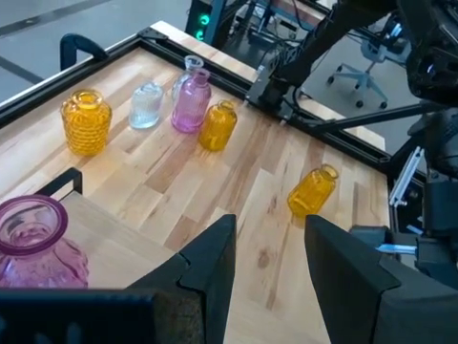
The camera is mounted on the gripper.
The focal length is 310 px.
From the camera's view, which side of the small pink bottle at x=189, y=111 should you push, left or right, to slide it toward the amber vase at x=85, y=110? right
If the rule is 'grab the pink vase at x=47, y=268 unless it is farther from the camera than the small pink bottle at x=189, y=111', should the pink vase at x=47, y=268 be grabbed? yes
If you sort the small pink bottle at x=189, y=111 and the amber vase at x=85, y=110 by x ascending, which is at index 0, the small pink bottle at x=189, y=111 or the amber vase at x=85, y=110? the amber vase
